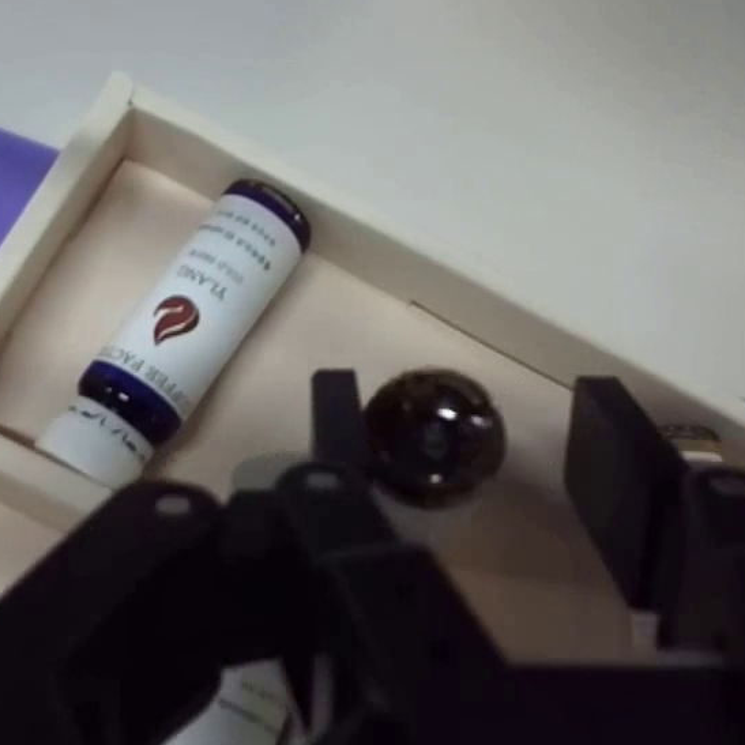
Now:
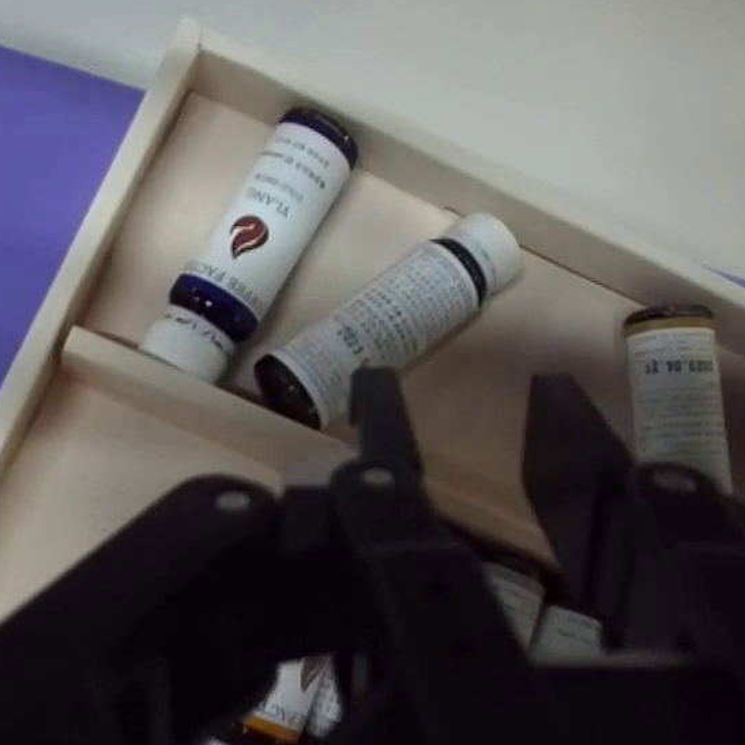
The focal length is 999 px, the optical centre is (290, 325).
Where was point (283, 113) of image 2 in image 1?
[227, 185]
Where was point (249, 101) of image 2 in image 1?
[189, 170]
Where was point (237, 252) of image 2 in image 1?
[161, 337]
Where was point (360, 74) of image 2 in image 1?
[322, 153]
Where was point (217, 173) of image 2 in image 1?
[145, 251]
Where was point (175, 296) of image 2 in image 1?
[82, 386]
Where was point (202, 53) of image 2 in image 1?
[133, 112]
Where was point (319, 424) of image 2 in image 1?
hidden
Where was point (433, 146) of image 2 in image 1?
[397, 230]
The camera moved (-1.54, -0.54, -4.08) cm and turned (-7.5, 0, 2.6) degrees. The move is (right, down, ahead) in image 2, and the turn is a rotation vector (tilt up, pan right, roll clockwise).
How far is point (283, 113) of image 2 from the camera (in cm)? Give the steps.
In image 1: (227, 185)
Lens distortion: small
With the camera's turn undone = (227, 185) rotated by (7.5, 0, -2.6) degrees = (216, 52)
Parallax in x = 216 - 283 = -67 px
Pixels from centre = 216 - 290 = -74 px
Depth = (focal length * move right - pixels from centre * move ahead) / parallax = (999 * (-1.54) - (-74) * (-4.08)) / (-67) = (-1538.46 - 301.92) / (-67) = -1840.38 / (-67) = 27.5 cm
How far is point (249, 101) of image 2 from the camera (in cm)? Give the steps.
In image 1: (189, 170)
Lens distortion: small
With the camera's turn undone = (189, 170) rotated by (7.5, 0, -2.6) degrees = (176, 38)
Parallax in x = 176 - 249 = -73 px
Pixels from centre = 176 - 290 = -114 px
Depth = (focal length * move right - pixels from centre * move ahead) / parallax = (999 * (-1.54) - (-114) * (-4.08)) / (-73) = (-1538.46 - 465.12) / (-73) = -2003.58 / (-73) = 27.4 cm
